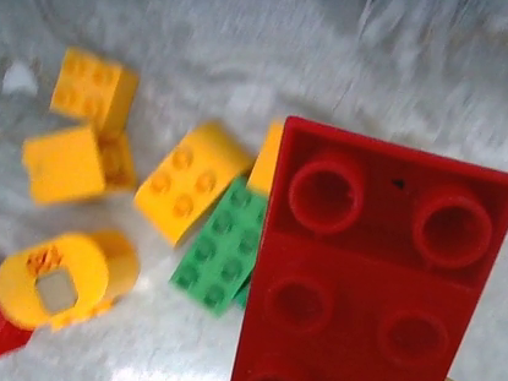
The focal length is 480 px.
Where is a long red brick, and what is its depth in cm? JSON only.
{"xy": [366, 292], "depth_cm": 6.9}
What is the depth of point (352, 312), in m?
0.07
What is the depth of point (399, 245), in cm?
6.9
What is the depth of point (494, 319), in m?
0.23
